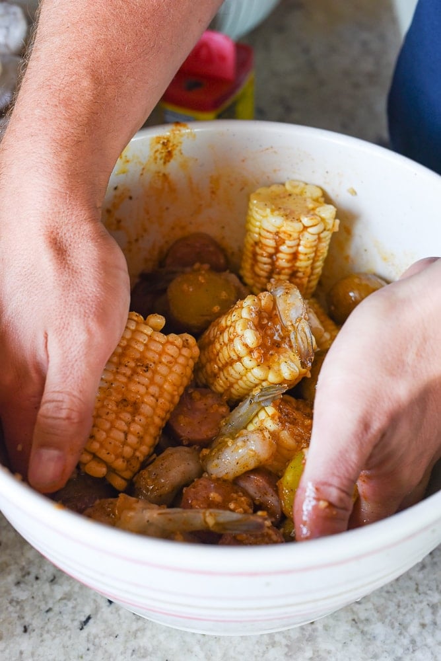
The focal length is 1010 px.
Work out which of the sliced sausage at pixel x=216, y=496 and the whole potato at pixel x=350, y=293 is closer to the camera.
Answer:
the sliced sausage
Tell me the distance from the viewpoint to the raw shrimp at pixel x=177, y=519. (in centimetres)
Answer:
roughly 46.7 cm
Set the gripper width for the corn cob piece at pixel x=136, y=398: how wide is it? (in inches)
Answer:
roughly 1.6 in
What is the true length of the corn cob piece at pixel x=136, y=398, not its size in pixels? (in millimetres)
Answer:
roughly 89 mm
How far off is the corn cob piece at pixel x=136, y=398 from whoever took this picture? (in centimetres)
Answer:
roughly 53.6 cm
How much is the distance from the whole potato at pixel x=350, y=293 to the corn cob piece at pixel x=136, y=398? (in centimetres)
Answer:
roughly 15.9 cm
